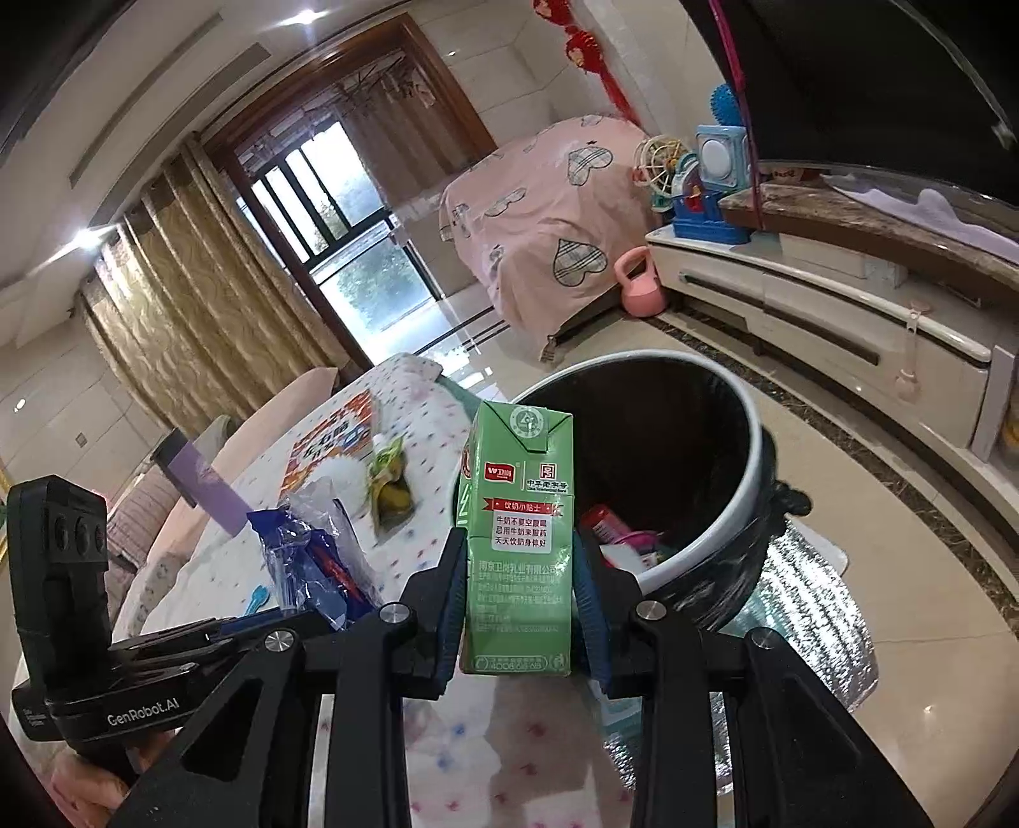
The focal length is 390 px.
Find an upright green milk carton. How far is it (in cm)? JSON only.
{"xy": [520, 555], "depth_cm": 11.0}
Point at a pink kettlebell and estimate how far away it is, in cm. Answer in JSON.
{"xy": [641, 284], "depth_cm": 131.2}
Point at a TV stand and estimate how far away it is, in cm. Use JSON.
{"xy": [828, 319], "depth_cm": 58.0}
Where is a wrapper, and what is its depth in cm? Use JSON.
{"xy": [306, 561], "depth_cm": 14.5}
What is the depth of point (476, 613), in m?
0.100
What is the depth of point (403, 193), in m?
2.864
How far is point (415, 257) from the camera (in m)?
3.270
